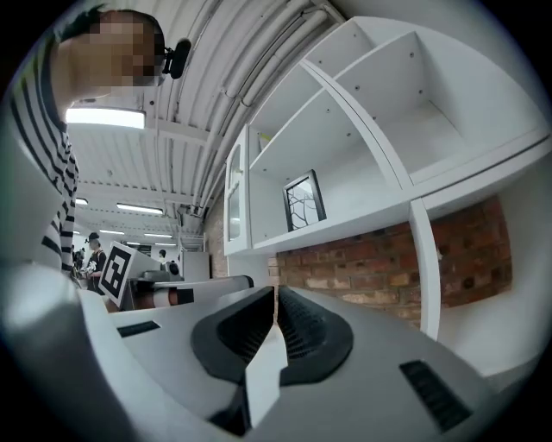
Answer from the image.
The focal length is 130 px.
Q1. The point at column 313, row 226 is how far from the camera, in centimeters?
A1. 23.7 centimeters.

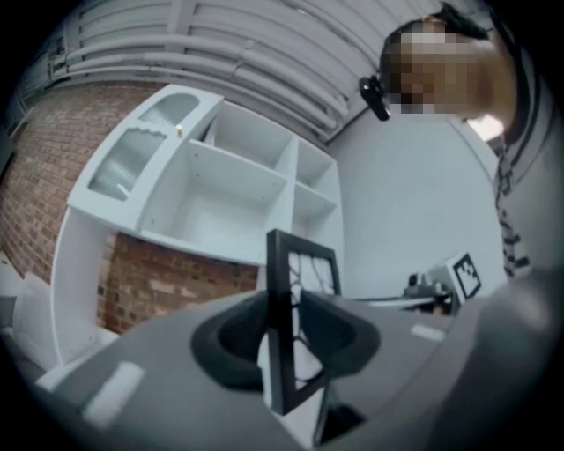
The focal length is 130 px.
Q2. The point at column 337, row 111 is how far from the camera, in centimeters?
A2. 83.9 centimeters.

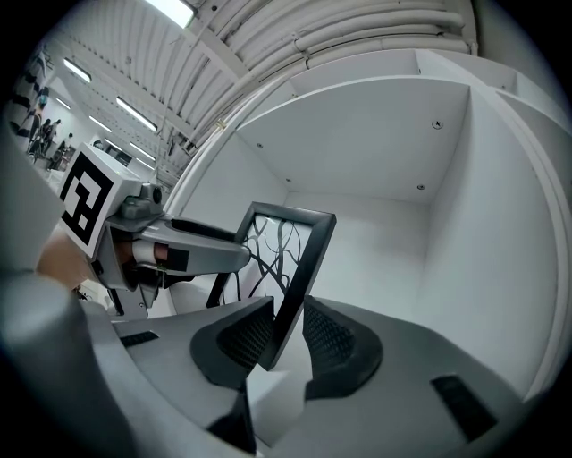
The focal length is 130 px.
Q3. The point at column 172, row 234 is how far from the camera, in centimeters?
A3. 9.2 centimeters.

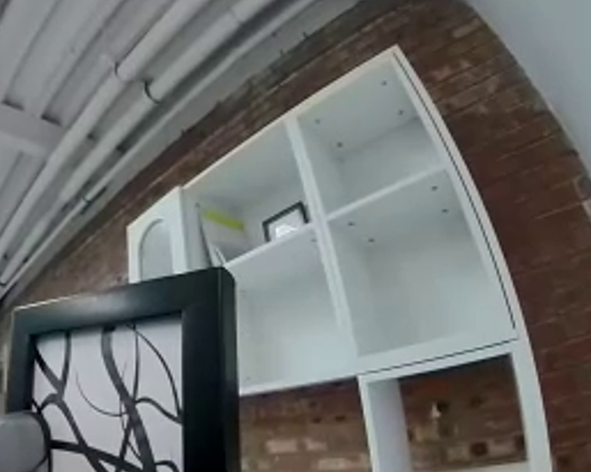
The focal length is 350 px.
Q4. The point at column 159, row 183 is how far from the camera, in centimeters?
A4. 162.2 centimeters.

